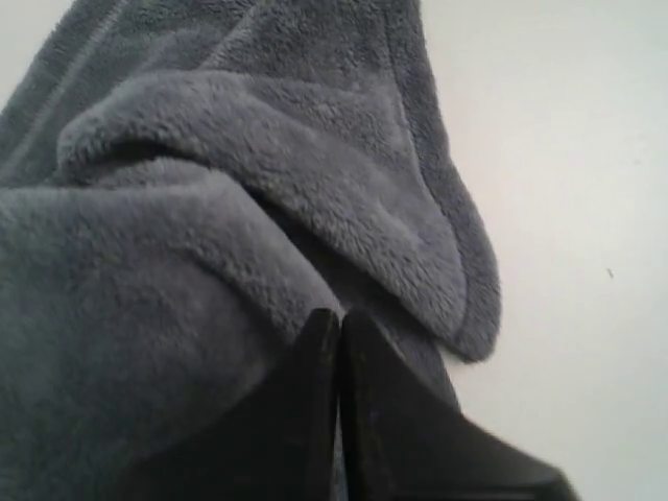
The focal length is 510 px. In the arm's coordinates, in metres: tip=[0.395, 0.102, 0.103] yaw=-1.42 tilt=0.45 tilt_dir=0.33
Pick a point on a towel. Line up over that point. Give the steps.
Towel: pixel (225, 167)
Where the gripper would land: (352, 327)
Error right in the picture: about -0.043 m
Error up in the picture: about 0.060 m
Picture right, in the arm's axes = (cos(yaw), sin(yaw)) = (cos(-1.42), sin(-1.42)) = (0.150, -0.989)
Picture up, in the arm's axes = (-sin(yaw), cos(yaw)) = (0.989, 0.150)
Move = error right * picture right + error up * picture up = -0.043 * (0.150, -0.989) + 0.060 * (0.989, 0.150) = (0.053, 0.052) m
Target = tip + move = (0.395, 0.102) + (0.053, 0.052) = (0.448, 0.154) m
Distance to move = sqrt(0.053^2 + 0.052^2) = 0.074 m
Lined up to begin with (within 0.02 m)? 0.074 >= 0.02, so no
